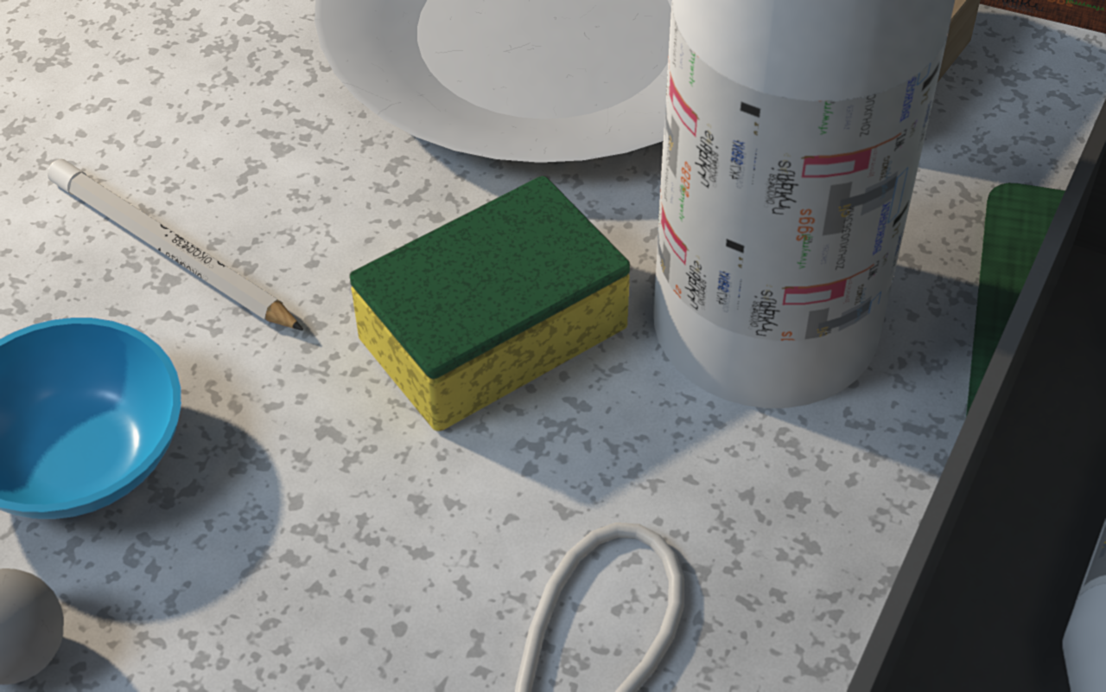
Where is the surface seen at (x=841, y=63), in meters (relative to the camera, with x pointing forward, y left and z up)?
(0.512, -0.085, 0.084)

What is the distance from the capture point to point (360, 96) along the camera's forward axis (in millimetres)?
720

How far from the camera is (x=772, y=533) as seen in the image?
610 mm

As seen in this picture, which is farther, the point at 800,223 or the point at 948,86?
the point at 948,86

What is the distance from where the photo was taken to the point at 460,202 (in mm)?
712

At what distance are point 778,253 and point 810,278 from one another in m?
0.017

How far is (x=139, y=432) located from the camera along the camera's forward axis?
0.633 meters

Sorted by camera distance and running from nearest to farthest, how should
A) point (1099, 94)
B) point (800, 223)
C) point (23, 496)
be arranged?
point (800, 223)
point (23, 496)
point (1099, 94)

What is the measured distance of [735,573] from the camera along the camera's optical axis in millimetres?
600

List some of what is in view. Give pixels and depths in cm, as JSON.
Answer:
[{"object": "bowl", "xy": [81, 415], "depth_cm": 63.9}, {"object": "pencil", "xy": [171, 244], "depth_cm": 68.5}]

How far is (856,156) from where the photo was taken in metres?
0.545

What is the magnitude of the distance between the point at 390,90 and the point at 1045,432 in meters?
0.303

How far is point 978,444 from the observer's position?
55.6 centimetres

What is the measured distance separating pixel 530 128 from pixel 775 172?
0.650ft

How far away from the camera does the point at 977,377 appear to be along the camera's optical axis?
65.1cm

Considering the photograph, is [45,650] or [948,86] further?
[948,86]

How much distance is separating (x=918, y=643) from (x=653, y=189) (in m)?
0.229

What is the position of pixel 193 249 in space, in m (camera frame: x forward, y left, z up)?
(0.683, 0.142, 0.038)
